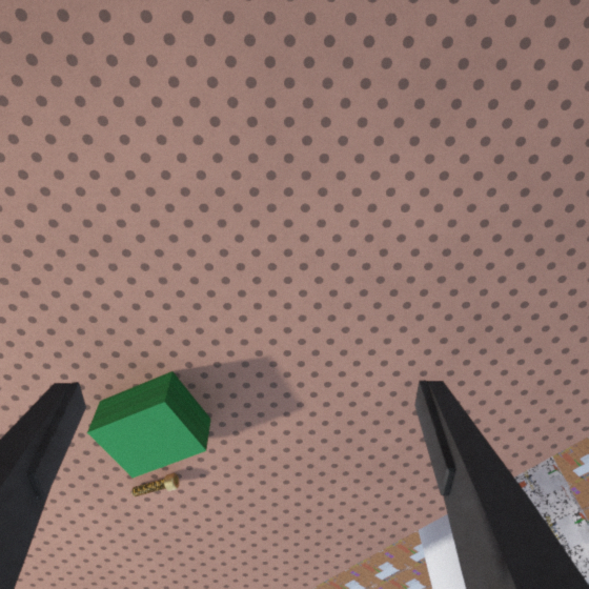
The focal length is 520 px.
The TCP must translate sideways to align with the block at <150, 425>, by 6cm to the left.
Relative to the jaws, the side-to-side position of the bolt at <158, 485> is 7cm to the left.
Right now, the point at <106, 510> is 24cm from the gripper tips.
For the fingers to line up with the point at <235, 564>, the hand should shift 3cm to the left.
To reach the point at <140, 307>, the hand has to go left.
